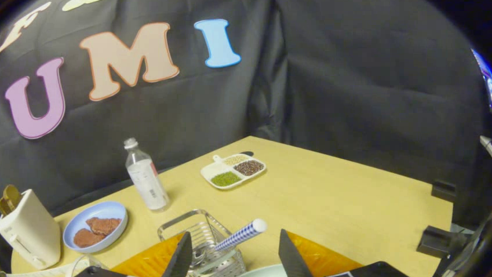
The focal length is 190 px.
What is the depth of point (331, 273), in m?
0.075
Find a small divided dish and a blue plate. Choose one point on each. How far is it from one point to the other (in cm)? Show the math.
Small divided dish: pixel (223, 165), depth ~ 58.4 cm
Blue plate: pixel (107, 210), depth ~ 42.6 cm
Offset in the image plane ~ 35.0 cm
Depth offset = 58.4 - 42.6 = 15.8 cm
Total distance = sqrt(offset in the image plane**2 + depth offset**2) = sqrt(35.0**2 + 15.8**2) = 38.4 cm
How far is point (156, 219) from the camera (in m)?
0.401
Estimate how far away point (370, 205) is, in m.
0.313
